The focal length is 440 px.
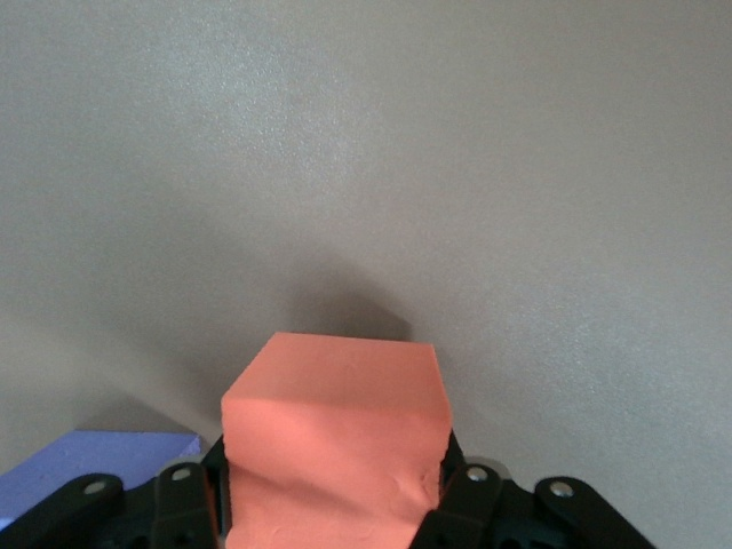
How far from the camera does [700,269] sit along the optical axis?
18.0 cm

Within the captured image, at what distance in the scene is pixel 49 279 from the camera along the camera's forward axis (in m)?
0.189

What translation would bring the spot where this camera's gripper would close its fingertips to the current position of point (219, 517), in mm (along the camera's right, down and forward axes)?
(-32, 4, -41)

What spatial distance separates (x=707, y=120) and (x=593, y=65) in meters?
0.050

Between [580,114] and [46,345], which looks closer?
[580,114]

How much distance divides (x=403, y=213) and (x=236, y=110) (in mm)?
79

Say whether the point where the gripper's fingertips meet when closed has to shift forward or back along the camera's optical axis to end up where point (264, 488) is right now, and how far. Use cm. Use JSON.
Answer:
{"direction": "back", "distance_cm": 4.4}

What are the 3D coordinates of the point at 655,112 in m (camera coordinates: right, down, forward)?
(0.112, -0.065, 0.172)

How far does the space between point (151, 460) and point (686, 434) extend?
225 mm

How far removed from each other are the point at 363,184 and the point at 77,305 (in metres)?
0.134

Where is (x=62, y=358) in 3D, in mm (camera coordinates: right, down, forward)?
(-136, 35, 194)

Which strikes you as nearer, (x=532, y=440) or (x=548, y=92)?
(x=548, y=92)

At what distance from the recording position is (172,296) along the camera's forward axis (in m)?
0.188

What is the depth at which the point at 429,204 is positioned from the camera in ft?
0.589

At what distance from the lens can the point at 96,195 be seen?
0.601 feet

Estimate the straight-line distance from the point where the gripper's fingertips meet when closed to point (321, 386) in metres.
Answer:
0.051

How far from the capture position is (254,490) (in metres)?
0.121

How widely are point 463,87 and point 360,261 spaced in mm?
80

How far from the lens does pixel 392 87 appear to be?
0.173 meters

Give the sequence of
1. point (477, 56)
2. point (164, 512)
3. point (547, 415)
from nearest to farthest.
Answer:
point (164, 512) → point (477, 56) → point (547, 415)

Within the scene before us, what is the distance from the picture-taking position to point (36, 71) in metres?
0.177

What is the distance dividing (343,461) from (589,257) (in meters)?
0.129

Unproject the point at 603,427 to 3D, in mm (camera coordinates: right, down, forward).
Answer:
(101, 64, 191)

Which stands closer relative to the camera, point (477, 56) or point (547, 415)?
point (477, 56)

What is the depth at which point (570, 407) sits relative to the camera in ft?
0.623

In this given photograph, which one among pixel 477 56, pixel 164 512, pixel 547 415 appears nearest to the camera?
pixel 164 512

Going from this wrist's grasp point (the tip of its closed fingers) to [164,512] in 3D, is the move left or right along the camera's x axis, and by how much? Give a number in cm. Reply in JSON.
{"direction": "left", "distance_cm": 3.3}
